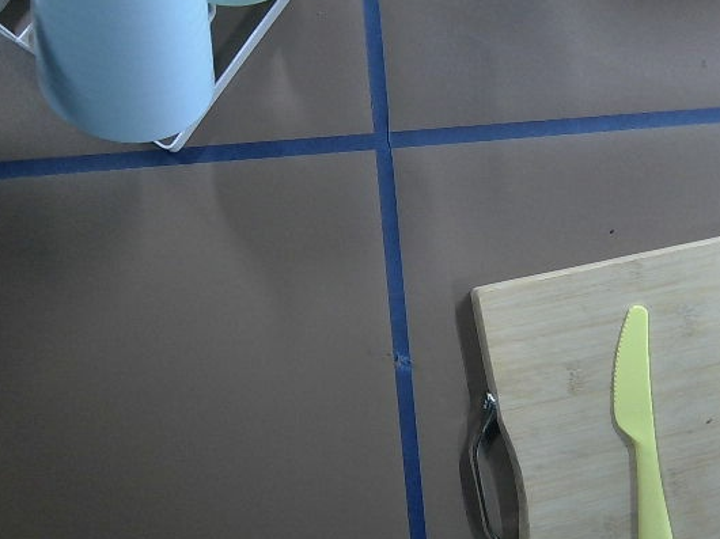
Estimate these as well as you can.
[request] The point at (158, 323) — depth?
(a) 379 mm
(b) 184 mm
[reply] (a)
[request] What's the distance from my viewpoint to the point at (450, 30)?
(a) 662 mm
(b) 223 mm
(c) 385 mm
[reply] (c)
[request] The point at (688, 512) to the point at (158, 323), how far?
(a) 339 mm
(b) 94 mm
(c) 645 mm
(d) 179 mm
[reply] (a)
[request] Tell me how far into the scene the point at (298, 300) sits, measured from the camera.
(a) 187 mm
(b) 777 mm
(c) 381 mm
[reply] (c)
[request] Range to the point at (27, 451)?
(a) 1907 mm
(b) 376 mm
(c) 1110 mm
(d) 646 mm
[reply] (b)
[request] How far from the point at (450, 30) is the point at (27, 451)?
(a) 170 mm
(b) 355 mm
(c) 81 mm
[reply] (b)
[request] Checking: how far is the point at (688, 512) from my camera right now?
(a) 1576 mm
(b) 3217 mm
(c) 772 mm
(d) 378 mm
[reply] (d)
